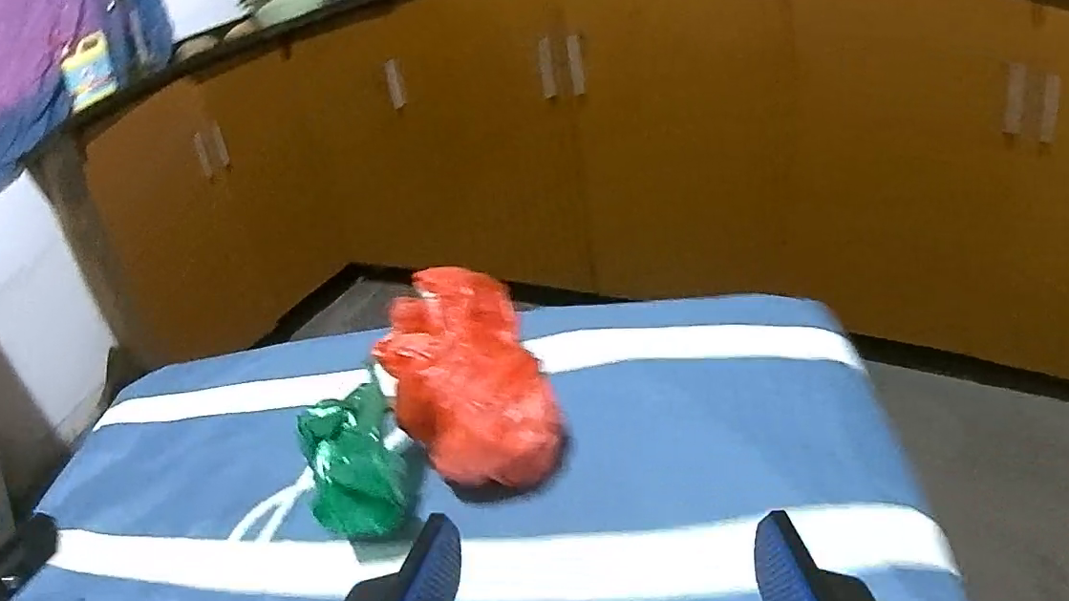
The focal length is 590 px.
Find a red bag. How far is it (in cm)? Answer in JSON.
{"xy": [475, 387], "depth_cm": 23.4}
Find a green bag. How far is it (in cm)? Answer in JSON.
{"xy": [353, 470], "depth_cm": 22.9}
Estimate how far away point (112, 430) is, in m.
0.33
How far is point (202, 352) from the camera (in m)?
1.13
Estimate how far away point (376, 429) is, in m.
0.24
